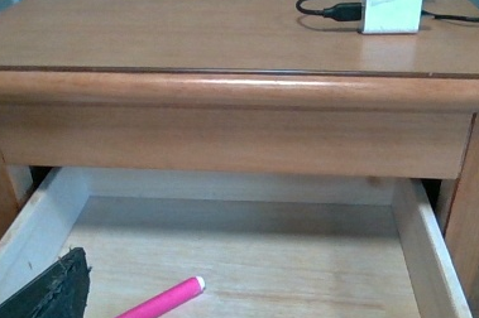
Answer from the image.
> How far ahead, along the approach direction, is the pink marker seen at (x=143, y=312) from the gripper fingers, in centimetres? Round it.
21 centimetres
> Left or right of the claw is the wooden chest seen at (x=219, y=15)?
left
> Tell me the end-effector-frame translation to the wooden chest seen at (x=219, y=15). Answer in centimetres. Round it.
left by 3 centimetres / down by 6 centimetres / forward by 40 centimetres
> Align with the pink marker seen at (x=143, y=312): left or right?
left
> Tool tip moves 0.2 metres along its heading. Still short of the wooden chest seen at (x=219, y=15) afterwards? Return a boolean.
true
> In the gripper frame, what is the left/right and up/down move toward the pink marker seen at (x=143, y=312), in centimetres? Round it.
left by 9 centimetres / down by 25 centimetres
